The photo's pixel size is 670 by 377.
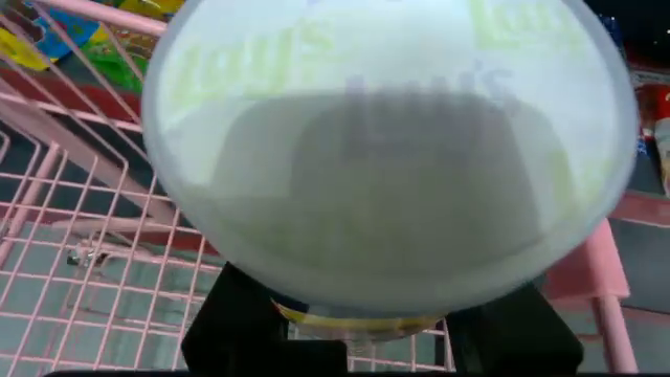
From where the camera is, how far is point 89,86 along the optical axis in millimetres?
368

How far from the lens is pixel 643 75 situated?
50.9 centimetres

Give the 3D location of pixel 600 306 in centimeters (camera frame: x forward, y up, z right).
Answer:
(14.5, -4.8, 11.2)

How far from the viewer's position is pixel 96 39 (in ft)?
1.22

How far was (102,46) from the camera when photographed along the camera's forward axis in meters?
0.37

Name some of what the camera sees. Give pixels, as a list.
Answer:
- lid [387, 157]

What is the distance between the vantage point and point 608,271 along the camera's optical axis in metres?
0.14

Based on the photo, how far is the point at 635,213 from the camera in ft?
1.46

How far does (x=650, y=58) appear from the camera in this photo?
0.54 m

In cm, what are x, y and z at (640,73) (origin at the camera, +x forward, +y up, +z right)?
(51.2, 18.1, 45.4)

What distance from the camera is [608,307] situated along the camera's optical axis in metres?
0.14
